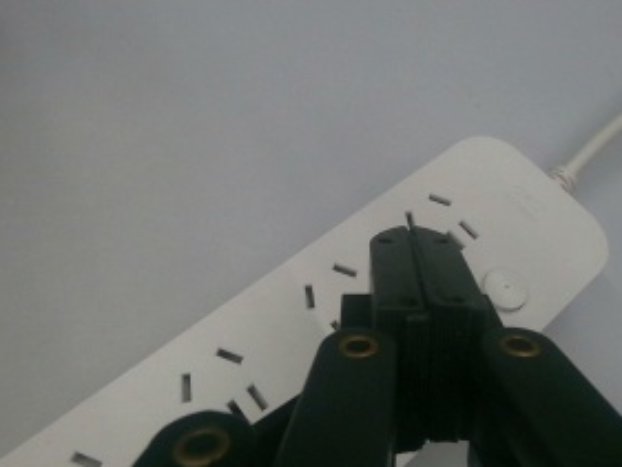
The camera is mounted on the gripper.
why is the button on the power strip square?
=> it isn't square, the button is round.
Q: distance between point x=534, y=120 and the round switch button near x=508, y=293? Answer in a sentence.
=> The direct distance between point x=534, y=120 and the round switch button near x=508, y=293 works out to 11.2 cm.
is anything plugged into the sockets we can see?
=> no, nothing plugged in
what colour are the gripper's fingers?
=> black, or very dark
